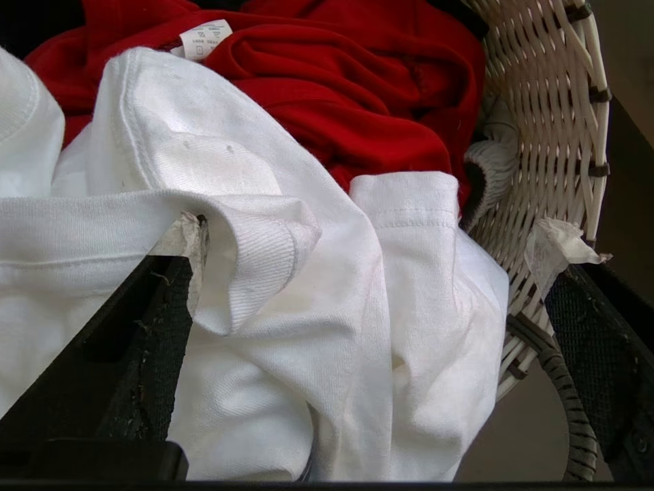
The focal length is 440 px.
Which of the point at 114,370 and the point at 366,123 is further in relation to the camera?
the point at 366,123

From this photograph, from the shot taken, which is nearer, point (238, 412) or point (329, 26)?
point (238, 412)

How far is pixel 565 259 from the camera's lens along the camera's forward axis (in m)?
0.097

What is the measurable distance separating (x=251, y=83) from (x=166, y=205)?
0.297ft

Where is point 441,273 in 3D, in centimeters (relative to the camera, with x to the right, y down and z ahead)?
(4.5, 1.1, 17.1)

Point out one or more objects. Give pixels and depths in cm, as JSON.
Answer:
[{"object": "red garment", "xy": [333, 88], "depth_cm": 20.3}, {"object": "white garment", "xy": [278, 340], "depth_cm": 13.6}]

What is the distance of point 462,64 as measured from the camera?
0.226 meters

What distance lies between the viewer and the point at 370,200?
183 millimetres

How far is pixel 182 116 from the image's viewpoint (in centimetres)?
14.6

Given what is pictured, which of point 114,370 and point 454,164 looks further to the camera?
point 454,164

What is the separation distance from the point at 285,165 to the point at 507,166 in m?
0.169

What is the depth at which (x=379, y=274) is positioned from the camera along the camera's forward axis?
0.164 m

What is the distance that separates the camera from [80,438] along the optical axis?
5.8 cm

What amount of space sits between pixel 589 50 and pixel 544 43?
0.028 m

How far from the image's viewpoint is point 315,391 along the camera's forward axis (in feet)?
0.447

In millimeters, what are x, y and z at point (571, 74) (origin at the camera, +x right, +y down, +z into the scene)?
(126, -88, 223)

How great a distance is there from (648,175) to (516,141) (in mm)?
425

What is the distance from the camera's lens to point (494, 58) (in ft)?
0.906
